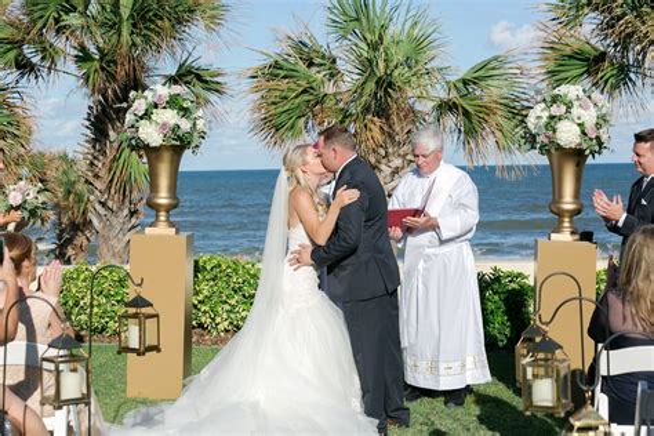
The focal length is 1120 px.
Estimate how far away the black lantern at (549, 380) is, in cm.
400.4
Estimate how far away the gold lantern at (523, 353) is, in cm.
464.5
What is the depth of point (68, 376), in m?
4.406
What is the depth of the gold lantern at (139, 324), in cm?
547.3
